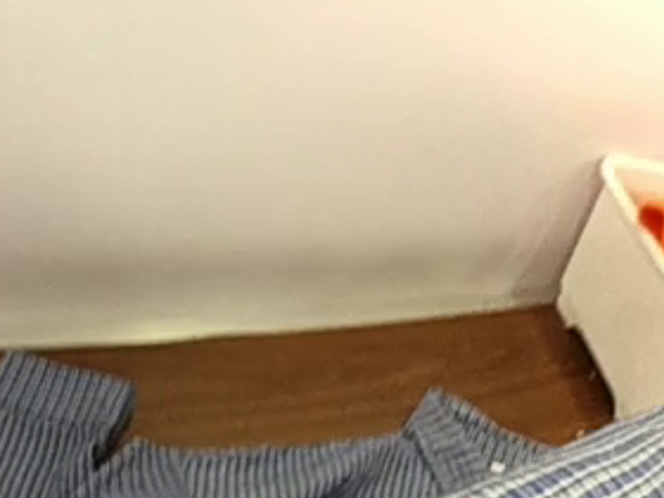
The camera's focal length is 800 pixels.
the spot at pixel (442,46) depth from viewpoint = 0.593 m
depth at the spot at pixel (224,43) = 0.526 m
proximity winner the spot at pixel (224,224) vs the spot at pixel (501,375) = The spot at pixel (224,224)
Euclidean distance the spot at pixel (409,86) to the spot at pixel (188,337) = 0.281 m
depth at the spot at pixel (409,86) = 0.610 m
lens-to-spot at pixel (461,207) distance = 0.731 m
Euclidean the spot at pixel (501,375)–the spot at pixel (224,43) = 0.410 m
